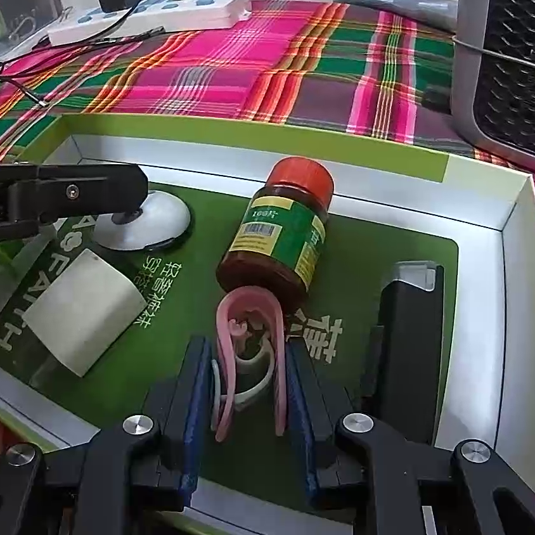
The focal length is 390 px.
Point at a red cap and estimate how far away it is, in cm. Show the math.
Pixel: (295, 170)
Opposite edges: (274, 165), (333, 190)
Apparent size = √((333 - 274)² + (190 - 165)²) = 64 px
Actual size ≈ 2.5 cm
Depth = focal length · actual size / apparent size = 390 · 2.5 / 64 = 15.2 cm
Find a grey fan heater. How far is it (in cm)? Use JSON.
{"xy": [521, 51], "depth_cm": 12.6}
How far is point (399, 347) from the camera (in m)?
0.101
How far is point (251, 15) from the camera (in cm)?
35.8
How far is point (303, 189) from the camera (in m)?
0.138
